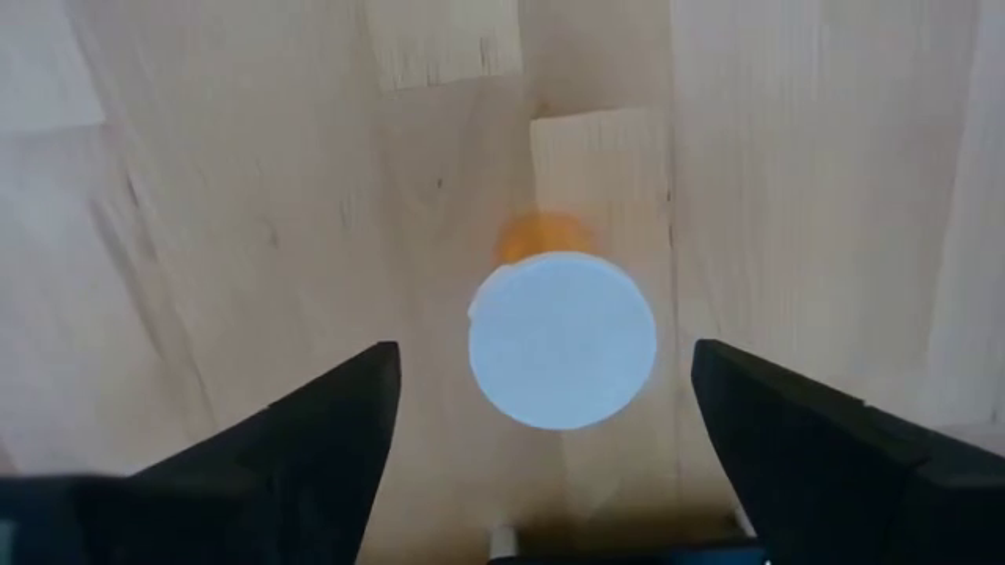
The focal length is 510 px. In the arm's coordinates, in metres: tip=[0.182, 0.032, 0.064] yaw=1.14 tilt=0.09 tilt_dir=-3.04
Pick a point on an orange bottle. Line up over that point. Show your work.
Orange bottle: at (561, 339)
Where the gripper would land: (548, 346)
Offset right in the image ≈ 0.003 m
Offset up in the image ≈ 0.001 m
Image right, in the arm's axes = (cos(yaw), sin(yaw)) = (cos(1.14), sin(1.14)) = (0.418, 0.909)
Image up, in the arm's axes = (-sin(yaw), cos(yaw)) = (-0.909, 0.418)
Move = offset right × image right + offset up × image up = 0.003 × (0.418, 0.909) + 0.001 × (-0.909, 0.418) = (0.000, 0.003) m
New position = tip + move = (0.182, 0.032) + (0.000, 0.003) = (0.182, 0.035) m
Length of the move = √(0.000² + 0.003²) = 0.003 m
Lined up before moving (within 0.02 m)? 0.003 < 0.02, so yes
